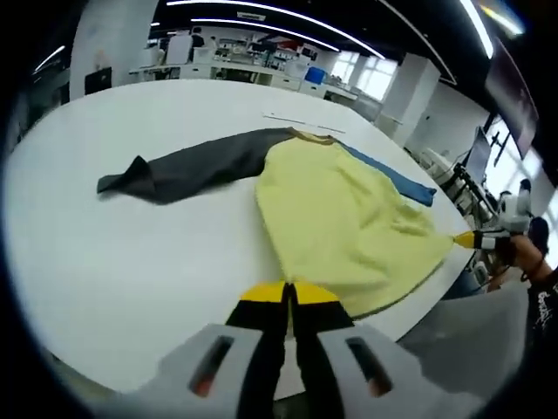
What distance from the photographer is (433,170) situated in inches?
72.98

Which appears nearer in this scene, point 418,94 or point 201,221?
point 201,221

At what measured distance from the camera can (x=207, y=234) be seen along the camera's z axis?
0.609 ft

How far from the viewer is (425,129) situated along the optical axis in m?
3.715

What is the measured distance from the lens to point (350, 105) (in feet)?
9.475

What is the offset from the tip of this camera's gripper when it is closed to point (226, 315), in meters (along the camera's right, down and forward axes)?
(-0.051, 0.046, 0.008)

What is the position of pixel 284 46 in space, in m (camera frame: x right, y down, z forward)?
(-0.095, -5.517, 4.658)

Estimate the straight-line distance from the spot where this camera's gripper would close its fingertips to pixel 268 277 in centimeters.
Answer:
5.4

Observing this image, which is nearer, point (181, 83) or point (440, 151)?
point (181, 83)

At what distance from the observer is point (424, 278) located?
21.5 centimetres

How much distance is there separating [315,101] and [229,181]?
0.898 metres

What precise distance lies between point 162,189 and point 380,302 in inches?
11.93

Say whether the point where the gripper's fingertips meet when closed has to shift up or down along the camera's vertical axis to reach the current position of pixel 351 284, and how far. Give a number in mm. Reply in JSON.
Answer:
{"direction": "down", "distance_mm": 29}

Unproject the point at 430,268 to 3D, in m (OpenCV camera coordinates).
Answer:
(0.241, 0.107, 0.226)

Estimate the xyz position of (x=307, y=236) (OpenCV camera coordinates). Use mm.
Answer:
(22, 34, 198)

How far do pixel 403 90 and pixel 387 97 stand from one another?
54.2cm

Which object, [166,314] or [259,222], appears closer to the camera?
[166,314]

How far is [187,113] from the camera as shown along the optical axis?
15.53 inches

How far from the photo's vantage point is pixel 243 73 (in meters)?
2.624

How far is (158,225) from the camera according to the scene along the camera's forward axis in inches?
6.67

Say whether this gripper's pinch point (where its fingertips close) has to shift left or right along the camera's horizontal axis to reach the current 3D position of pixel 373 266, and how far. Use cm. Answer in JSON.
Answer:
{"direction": "right", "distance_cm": 10.6}

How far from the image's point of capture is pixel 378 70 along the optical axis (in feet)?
14.005

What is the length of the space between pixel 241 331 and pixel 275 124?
0.487 metres

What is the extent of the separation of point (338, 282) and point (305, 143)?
323 millimetres

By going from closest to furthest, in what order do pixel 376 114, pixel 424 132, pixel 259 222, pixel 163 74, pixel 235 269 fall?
pixel 235 269
pixel 259 222
pixel 376 114
pixel 163 74
pixel 424 132

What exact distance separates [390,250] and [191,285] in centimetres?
25.0

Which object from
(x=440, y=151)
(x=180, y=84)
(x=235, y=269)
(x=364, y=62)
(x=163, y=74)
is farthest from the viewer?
(x=364, y=62)
